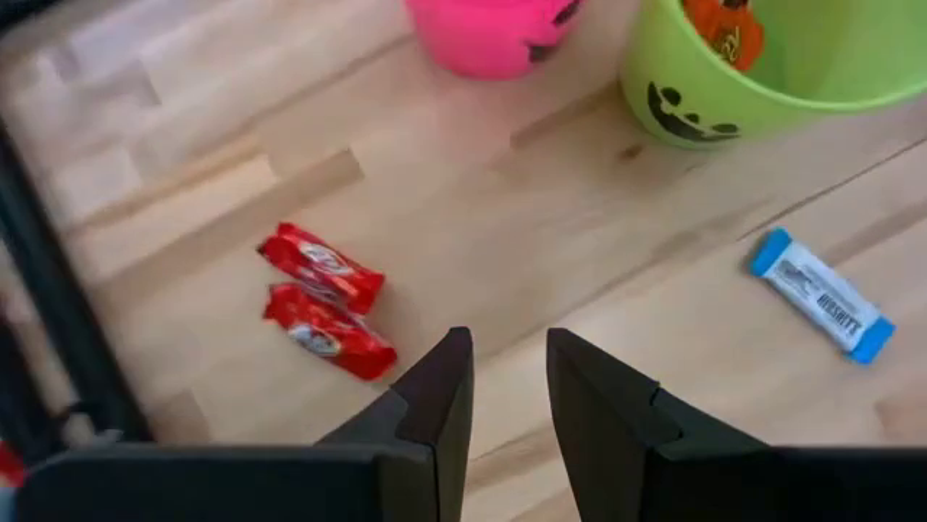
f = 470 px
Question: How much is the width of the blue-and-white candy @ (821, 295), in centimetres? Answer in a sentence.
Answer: The true width of the blue-and-white candy @ (821, 295) is 3.3 centimetres.

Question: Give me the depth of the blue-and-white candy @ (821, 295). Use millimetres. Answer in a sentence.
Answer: Measured from the camera, the blue-and-white candy @ (821, 295) is 293 millimetres away.

